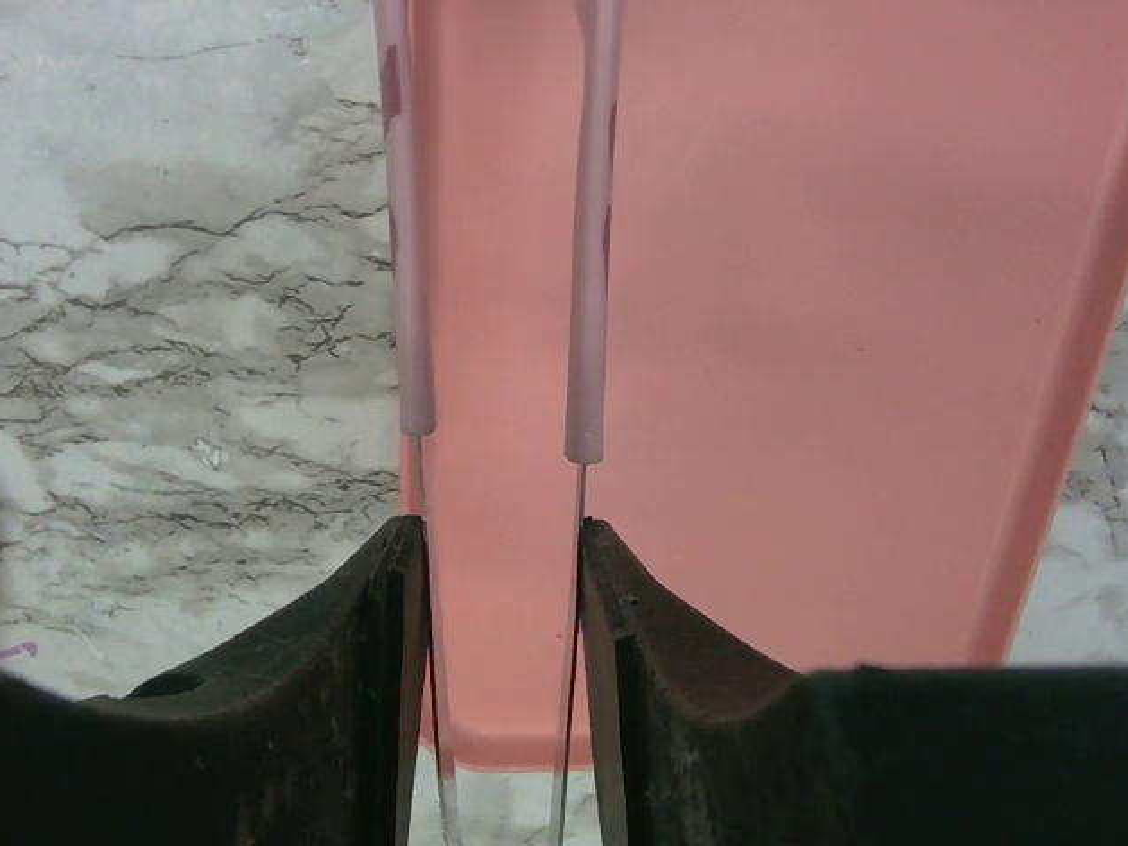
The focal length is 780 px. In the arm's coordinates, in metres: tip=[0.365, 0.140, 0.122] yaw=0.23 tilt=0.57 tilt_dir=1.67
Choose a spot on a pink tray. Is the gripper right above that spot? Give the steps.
Pink tray: at (893, 156)
Going straight down, the gripper lands at: (489, 399)
Gap right in the picture ≈ 0.121 m
Gap up in the picture ≈ 0.071 m
Picture right, in the arm's axes = (cos(yaw), sin(yaw)) = (cos(0.23), sin(0.23)) = (0.974, 0.228)
Picture up, in the arm's axes = (-sin(yaw), cos(yaw)) = (-0.228, 0.974)
Move = gap right × picture right + gap up × picture up = 0.121 × (0.974, 0.228) + 0.071 × (-0.228, 0.974) = (0.102, 0.097) m
New position = tip + move = (0.365, 0.140) + (0.102, 0.097) = (0.467, 0.237) m
Length of the move = √(0.102² + 0.097²) = 0.141 m
Lined up (within 0.02 m)? 0.141 ≥ 0.02, so no
